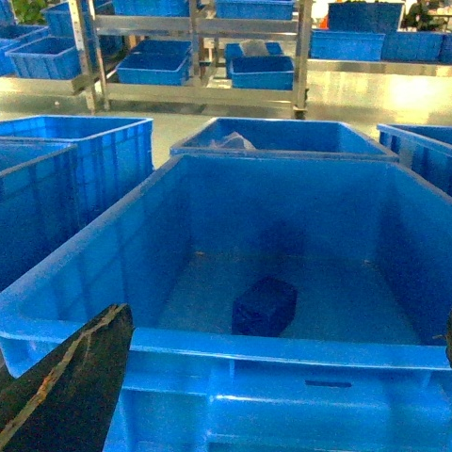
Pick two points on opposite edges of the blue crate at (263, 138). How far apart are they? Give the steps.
Real size ≈ 33.9 cm
Edges: (190, 136), (376, 142)
Apparent size = √((376 - 190)² + (142 - 136)²) = 186 px
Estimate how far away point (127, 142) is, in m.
0.838
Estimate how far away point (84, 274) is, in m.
0.250
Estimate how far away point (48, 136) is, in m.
1.010
